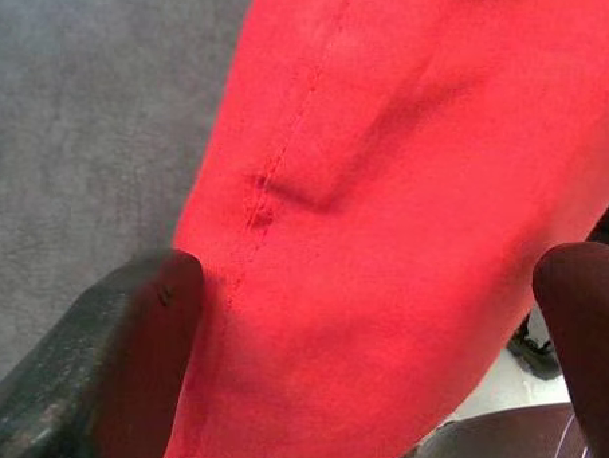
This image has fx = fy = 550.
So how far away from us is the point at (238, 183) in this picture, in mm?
Looks like 96mm.
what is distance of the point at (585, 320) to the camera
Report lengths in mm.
Close to 83mm.
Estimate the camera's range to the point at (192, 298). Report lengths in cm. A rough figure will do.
The depth is 9cm.
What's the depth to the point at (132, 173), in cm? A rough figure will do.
Around 33cm.
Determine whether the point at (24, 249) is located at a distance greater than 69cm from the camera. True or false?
False
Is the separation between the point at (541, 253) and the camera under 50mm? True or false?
False
